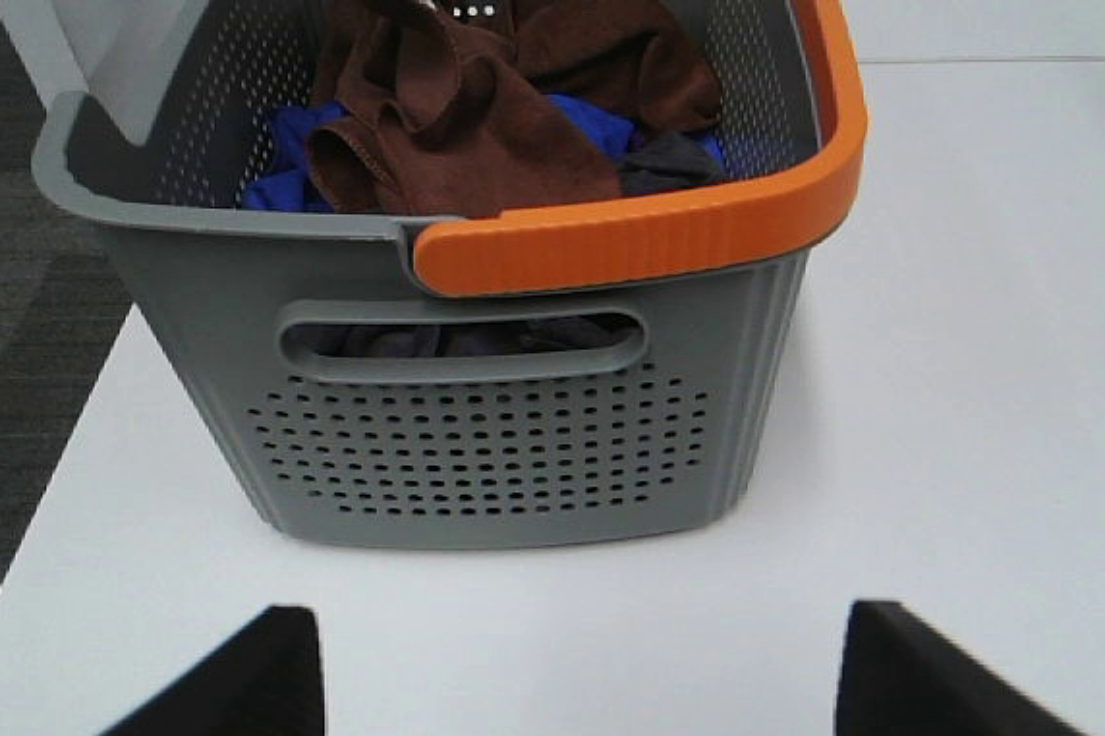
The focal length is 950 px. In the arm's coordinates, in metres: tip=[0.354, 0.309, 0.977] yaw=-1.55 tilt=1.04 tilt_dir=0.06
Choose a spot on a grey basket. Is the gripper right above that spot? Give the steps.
Grey basket: pixel (487, 447)
Going straight down, the gripper lands: below the image
Gap right in the image ≈ -0.039 m
Gap up in the image ≈ 0.165 m
Image right, in the arm's axes = (cos(yaw), sin(yaw)) = (cos(-1.55), sin(-1.55)) = (0.021, -1.000)
Image up, in the arm's axes = (-sin(yaw), cos(yaw)) = (1.000, 0.021)
Move = gap right × image right + gap up × image up = -0.039 × (0.021, -1.000) + 0.165 × (1.000, 0.021) = (0.164, 0.042) m
Goal = tip + move = (0.354, 0.309) + (0.164, 0.042) = (0.518, 0.351) m
Length of the move = √(0.164² + 0.042²) = 0.169 m
Lined up (within 0.02 m)? 0.169 ≥ 0.02, so no
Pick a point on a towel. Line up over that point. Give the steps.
Towel: pixel (487, 114)
Going straight down, the gripper lands: below the image
Gap right in the image ≈ -0.047 m
Gap up in the image ≈ 0.336 m
Image right, in the arm's axes = (cos(yaw), sin(yaw)) = (cos(-1.55), sin(-1.55)) = (0.021, -1.000)
Image up, in the arm's axes = (-sin(yaw), cos(yaw)) = (1.000, 0.021)
Move = gap right × image right + gap up × image up = -0.047 × (0.021, -1.000) + 0.336 × (1.000, 0.021) = (0.335, 0.054) m
Goal = tip + move = (0.354, 0.309) + (0.335, 0.054) = (0.689, 0.363) m
Length of the move = √(0.335² + 0.054²) = 0.339 m
Lined up already (within 0.02 m)? 0.339 ≥ 0.02, so no
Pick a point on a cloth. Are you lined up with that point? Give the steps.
Cloth: pixel (281, 174)
Going straight down, the gripper lands: below the image
Gap right in the image ≈ -0.150 m
Gap up in the image ≈ 0.334 m
Image right, in the arm's axes = (cos(yaw), sin(yaw)) = (cos(-1.55), sin(-1.55)) = (0.021, -1.000)
Image up, in the arm's axes = (-sin(yaw), cos(yaw)) = (1.000, 0.021)
Move = gap right × image right + gap up × image up = -0.150 × (0.021, -1.000) + 0.334 × (1.000, 0.021) = (0.331, 0.157) m
Goal = tip + move = (0.354, 0.309) + (0.331, 0.157) = (0.685, 0.466) m
Length of the move = √(0.331² + 0.157²) = 0.366 m
Lined up (within 0.02 m)? 0.366 ≥ 0.02, so no
